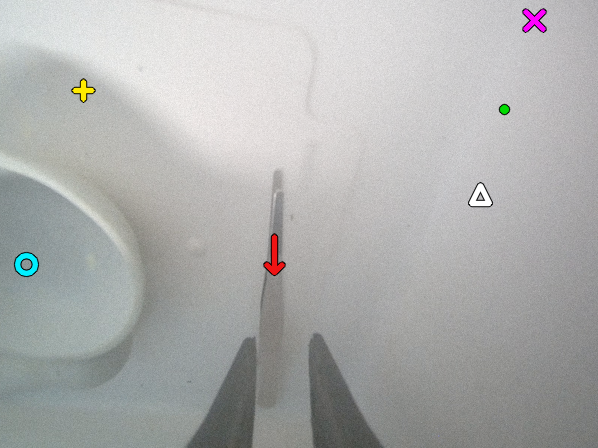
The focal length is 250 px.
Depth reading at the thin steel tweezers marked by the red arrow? about 3.9 in
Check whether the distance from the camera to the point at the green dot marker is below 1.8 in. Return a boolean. false
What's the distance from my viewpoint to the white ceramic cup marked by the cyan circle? about 2.9 in
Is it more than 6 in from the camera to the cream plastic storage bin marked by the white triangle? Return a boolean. false
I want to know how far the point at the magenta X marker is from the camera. about 2.7 in
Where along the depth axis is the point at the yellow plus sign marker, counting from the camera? about 2.4 in
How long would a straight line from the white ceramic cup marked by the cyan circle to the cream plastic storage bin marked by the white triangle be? about 6.0 in
